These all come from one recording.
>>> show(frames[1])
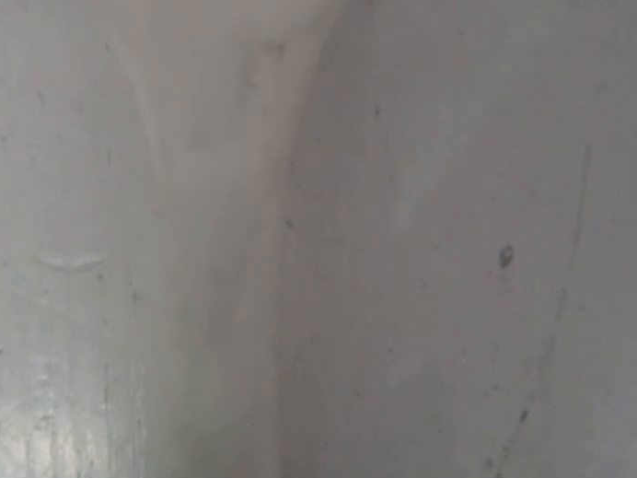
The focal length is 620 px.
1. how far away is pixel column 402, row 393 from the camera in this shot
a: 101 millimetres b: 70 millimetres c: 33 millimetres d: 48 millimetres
a
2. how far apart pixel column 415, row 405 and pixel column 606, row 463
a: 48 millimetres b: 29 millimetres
b
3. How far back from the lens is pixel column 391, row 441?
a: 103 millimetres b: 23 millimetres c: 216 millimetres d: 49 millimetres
a
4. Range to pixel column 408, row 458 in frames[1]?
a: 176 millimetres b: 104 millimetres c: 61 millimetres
b
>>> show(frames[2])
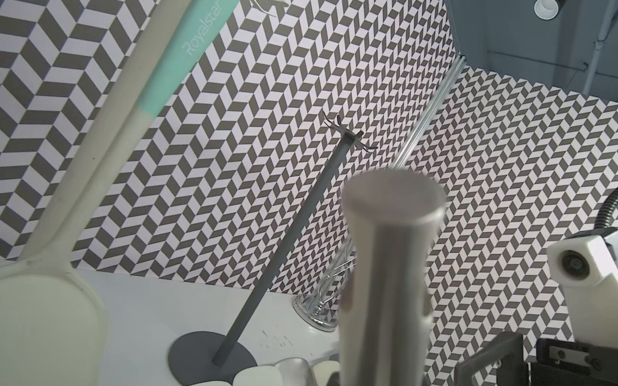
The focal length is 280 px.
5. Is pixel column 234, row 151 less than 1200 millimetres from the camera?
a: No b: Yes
b
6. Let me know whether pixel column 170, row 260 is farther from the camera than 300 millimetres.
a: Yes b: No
a
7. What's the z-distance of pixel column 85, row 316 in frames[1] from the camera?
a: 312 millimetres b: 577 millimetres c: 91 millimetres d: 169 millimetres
c
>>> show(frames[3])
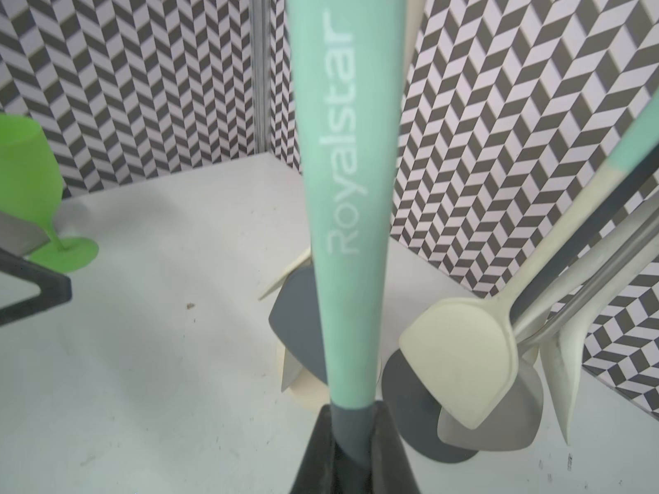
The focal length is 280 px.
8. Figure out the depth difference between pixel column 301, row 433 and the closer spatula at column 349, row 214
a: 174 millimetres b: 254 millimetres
b
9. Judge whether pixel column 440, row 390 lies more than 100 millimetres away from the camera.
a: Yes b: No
a
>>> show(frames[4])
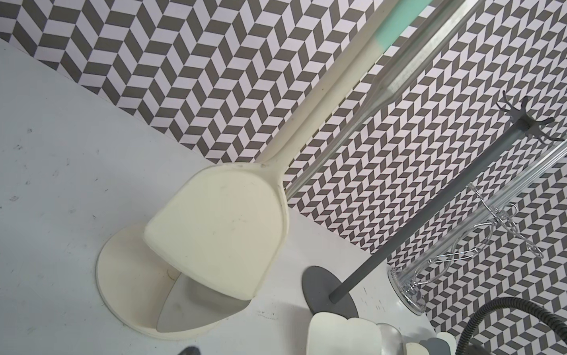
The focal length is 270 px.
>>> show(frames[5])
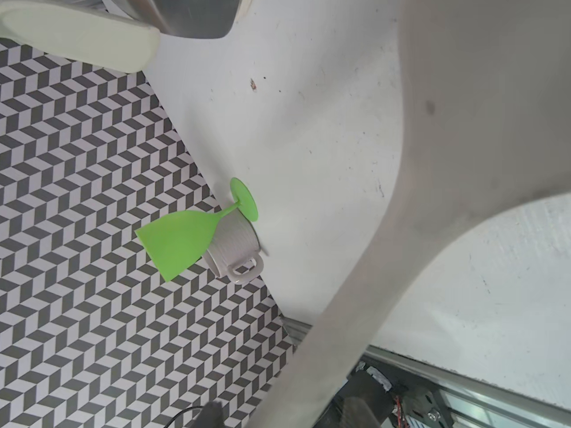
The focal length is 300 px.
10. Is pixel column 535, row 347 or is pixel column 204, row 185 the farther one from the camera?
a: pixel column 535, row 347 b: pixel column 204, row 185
b
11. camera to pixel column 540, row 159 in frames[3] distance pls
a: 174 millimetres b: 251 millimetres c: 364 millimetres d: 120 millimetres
c
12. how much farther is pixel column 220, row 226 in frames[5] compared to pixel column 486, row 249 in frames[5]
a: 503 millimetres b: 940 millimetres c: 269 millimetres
c
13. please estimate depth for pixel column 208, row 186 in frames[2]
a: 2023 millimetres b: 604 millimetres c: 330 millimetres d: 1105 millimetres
b
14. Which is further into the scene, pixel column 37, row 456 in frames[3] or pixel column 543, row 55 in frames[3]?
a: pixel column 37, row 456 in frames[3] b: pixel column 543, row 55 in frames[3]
b
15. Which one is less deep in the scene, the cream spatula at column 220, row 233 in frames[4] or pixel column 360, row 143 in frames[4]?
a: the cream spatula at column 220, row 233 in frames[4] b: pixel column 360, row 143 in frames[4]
a
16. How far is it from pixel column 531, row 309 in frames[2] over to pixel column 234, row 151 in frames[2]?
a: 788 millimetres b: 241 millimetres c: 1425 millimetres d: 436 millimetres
a
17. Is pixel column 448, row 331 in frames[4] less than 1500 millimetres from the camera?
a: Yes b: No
a
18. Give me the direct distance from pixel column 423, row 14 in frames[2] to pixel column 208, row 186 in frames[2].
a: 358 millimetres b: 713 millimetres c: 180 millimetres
b
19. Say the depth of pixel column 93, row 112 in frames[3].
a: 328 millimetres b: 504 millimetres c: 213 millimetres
b
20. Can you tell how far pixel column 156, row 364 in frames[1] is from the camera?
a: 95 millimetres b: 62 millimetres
a
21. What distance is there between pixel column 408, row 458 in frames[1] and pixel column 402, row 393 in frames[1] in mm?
10 millimetres
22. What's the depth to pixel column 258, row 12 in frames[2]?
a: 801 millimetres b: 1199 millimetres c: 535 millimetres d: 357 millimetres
c
